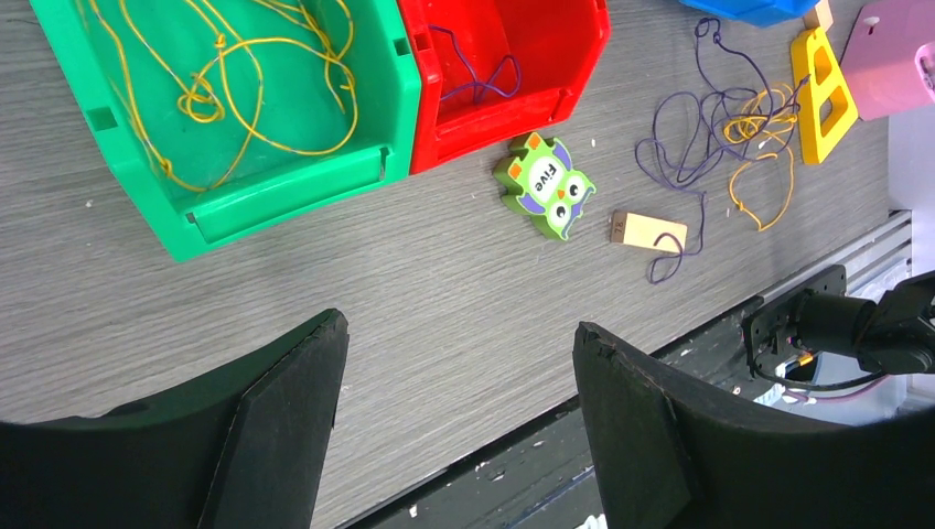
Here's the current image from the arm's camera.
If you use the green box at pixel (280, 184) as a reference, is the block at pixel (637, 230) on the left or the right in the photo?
right

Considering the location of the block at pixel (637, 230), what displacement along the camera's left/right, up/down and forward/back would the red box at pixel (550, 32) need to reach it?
right: 8.5 cm / down: 11.2 cm / forward: 9.3 cm

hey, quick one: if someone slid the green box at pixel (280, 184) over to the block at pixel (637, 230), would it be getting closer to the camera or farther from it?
farther

